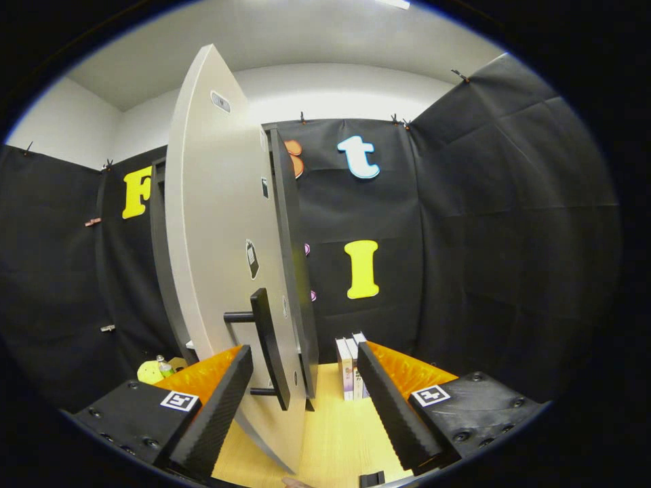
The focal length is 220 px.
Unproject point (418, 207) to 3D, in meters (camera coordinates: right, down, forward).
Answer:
(0.418, -0.187, 0.923)

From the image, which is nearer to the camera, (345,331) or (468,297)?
(468,297)

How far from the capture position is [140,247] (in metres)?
0.777

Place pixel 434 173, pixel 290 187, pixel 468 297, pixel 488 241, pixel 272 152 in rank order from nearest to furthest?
pixel 272 152 → pixel 290 187 → pixel 488 241 → pixel 468 297 → pixel 434 173

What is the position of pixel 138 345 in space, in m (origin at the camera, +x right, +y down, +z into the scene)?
(-0.977, 0.614, 0.738)

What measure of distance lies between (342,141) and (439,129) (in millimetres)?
444

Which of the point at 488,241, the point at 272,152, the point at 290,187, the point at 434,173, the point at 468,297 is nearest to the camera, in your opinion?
the point at 272,152

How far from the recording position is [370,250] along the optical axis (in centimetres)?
92.0

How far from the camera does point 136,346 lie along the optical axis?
0.730 meters

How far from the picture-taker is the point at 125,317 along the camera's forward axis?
72.4 cm

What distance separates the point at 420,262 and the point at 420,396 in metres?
0.946

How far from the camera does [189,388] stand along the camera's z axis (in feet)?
0.226

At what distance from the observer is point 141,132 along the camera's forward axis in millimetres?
801

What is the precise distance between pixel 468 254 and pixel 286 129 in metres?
0.974

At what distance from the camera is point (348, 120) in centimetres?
91.1

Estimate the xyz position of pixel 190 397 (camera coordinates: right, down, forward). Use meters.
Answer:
(-0.054, 0.073, 0.057)

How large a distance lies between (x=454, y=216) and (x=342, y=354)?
2.269 feet

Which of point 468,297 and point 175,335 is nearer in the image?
point 175,335

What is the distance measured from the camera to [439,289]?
0.847 m

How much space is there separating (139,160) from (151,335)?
1057 millimetres

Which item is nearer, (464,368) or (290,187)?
(290,187)

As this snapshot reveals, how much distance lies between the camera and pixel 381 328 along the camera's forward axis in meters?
0.934
